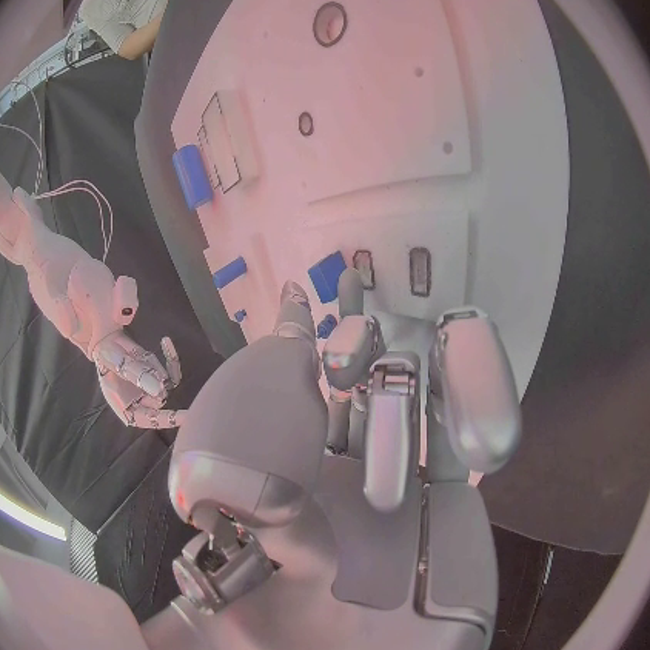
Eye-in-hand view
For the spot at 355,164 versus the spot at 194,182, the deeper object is the spot at 194,182.
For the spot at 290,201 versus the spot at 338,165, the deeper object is the spot at 290,201.
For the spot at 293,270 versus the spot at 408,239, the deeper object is the spot at 293,270.
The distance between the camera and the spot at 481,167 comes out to 7.1cm.
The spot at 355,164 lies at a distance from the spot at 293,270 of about 10.2cm.
